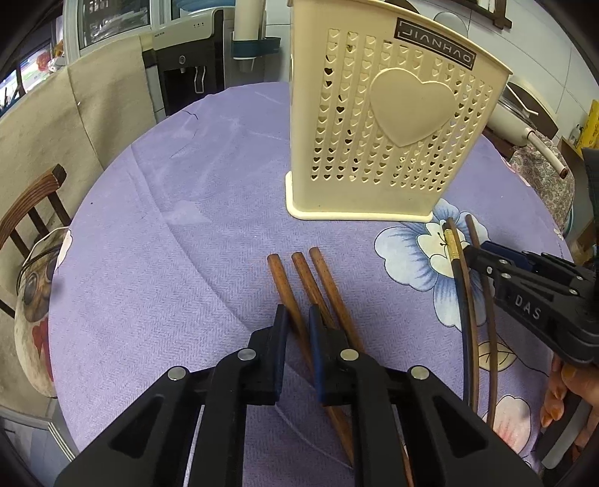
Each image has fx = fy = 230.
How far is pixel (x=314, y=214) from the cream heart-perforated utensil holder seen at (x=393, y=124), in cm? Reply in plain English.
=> Just about 8.8 centimeters.
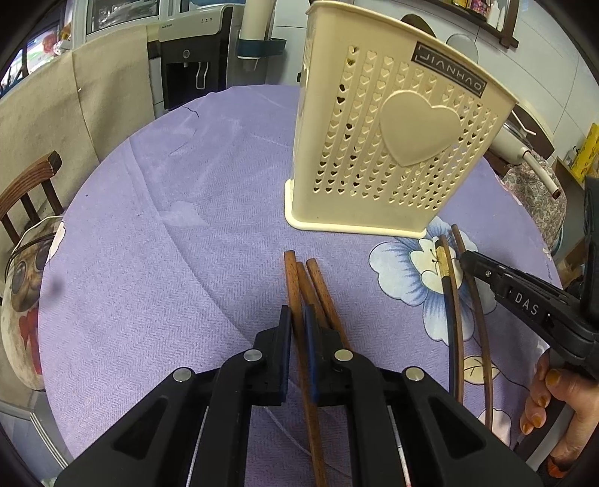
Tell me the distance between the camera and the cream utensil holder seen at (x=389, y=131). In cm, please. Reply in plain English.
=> Close to 10.8 centimeters.
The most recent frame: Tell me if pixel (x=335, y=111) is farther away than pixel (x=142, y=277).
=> Nope
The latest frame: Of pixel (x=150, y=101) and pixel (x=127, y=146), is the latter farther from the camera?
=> Nope
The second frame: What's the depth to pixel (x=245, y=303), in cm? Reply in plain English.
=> It's 13.5 centimeters away.
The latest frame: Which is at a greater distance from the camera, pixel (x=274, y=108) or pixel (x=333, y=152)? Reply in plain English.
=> Pixel (x=274, y=108) is more distant.
